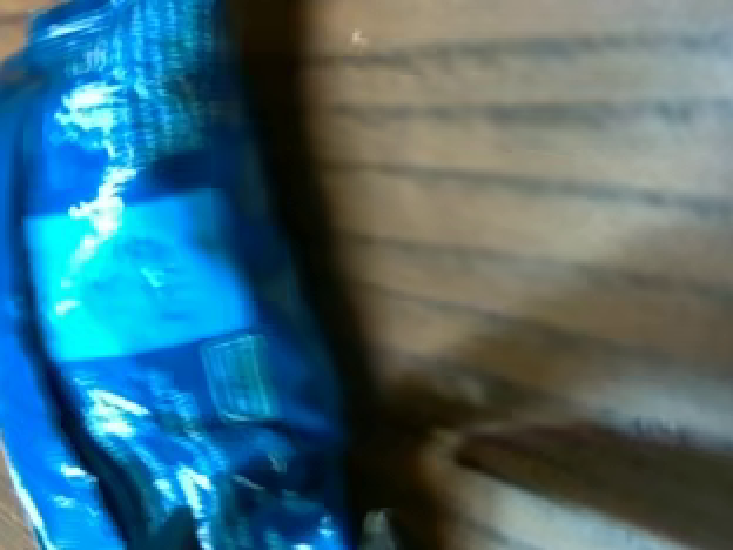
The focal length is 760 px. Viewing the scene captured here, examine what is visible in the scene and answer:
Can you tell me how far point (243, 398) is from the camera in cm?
9.3

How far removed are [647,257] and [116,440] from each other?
67 mm

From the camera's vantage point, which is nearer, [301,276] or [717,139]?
[717,139]

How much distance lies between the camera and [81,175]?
88 millimetres

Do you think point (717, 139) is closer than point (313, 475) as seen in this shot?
Yes

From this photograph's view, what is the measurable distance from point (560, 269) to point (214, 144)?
0.139ft

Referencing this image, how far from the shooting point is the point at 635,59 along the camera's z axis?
7.7cm

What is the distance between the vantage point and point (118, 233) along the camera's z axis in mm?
89

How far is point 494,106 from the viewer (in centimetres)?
8.7

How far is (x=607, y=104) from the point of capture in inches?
3.14

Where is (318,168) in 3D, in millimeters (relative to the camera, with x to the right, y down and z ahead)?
(-7, -14, 103)

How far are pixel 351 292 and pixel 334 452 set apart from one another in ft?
0.07

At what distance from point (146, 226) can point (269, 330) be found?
0.063ft

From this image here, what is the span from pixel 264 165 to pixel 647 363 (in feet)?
0.18

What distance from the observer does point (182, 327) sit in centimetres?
9.1

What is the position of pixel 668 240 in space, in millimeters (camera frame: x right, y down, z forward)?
(30, -3, 81)

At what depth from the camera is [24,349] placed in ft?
0.32

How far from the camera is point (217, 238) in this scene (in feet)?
0.29

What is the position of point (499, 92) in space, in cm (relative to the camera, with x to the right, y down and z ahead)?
(1.4, -2.0, 8.6)

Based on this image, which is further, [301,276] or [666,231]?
[301,276]
